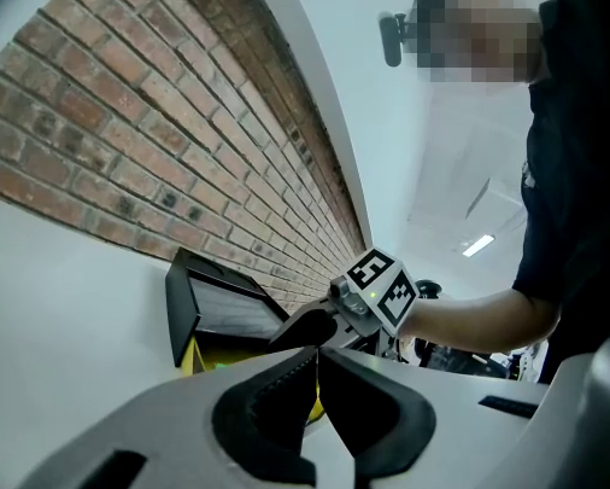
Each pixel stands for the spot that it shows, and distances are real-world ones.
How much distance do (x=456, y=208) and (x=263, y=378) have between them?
377.3 cm

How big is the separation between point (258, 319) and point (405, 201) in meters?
2.62

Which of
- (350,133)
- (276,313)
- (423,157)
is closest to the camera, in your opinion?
(276,313)

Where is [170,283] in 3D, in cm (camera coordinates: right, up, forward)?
(-25.9, -7.1, 30.5)

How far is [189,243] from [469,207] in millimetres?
3666

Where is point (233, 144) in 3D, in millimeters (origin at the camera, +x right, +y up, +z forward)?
(-201, 280, 463)

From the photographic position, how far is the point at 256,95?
17.38 inches

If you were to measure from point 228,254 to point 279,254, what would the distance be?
26.9 centimetres

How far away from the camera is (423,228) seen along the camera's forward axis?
3636mm

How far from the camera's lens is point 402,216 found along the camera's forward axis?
8.479 ft

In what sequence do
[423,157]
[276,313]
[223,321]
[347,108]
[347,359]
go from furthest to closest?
1. [423,157]
2. [347,108]
3. [276,313]
4. [223,321]
5. [347,359]

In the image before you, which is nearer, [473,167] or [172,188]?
[172,188]

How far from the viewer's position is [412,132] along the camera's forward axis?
4.388ft

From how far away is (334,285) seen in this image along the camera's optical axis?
233 millimetres

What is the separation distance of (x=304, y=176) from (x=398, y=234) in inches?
114.29

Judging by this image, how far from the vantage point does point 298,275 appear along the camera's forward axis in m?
1.05

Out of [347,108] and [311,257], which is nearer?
[347,108]

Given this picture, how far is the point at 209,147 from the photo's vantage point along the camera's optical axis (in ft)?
1.37

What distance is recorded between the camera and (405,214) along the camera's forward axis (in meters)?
2.86

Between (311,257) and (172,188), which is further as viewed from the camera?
(311,257)

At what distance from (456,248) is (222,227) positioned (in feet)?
14.86

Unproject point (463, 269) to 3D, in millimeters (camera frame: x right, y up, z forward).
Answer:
(3795, -563, 3460)

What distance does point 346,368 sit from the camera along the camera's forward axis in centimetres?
7.6
